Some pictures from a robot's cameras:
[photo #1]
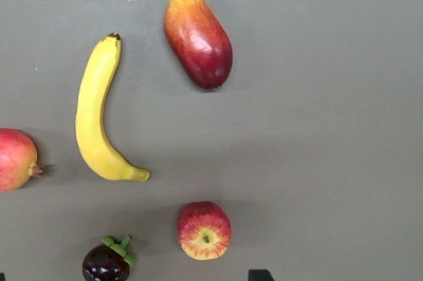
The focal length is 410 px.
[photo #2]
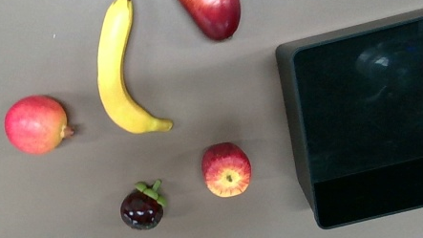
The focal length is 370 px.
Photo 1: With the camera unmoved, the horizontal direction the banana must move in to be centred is right.
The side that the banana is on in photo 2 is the left.
